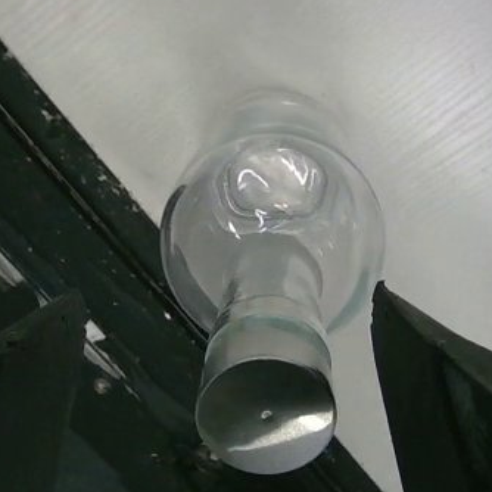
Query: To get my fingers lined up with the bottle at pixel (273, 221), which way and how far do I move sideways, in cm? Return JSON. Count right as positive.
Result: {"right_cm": 1.5}
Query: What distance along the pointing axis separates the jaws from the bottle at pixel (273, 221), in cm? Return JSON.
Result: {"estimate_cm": 5.8}
